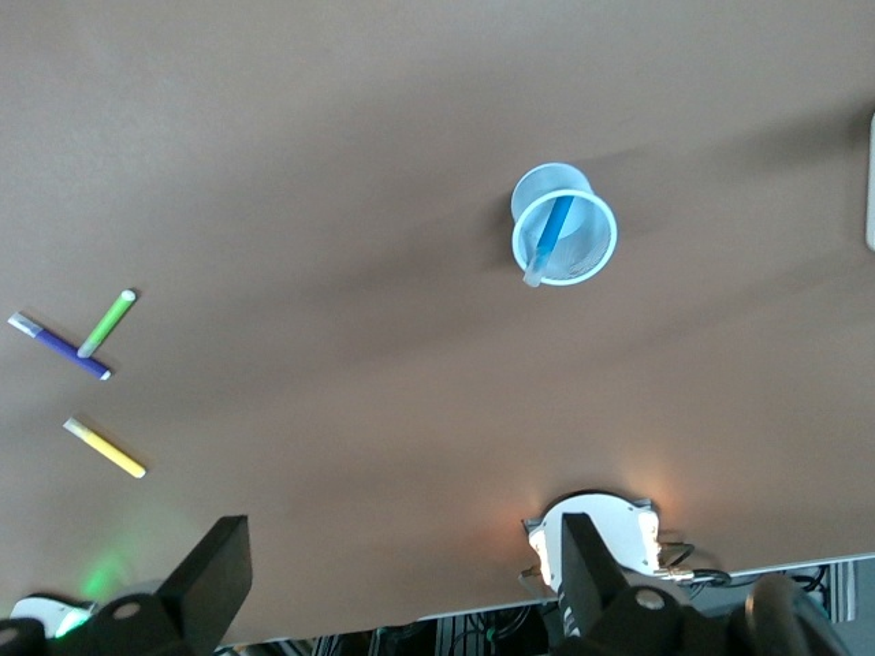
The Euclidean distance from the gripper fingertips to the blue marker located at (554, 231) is 38.0 centimetres.
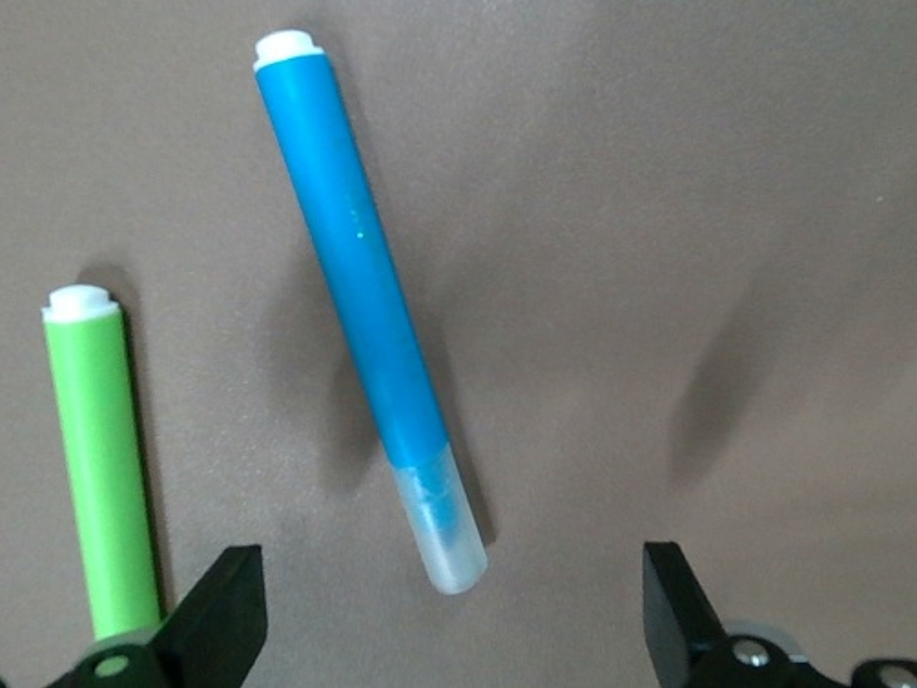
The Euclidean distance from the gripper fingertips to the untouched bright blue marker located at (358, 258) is 7.3 centimetres.
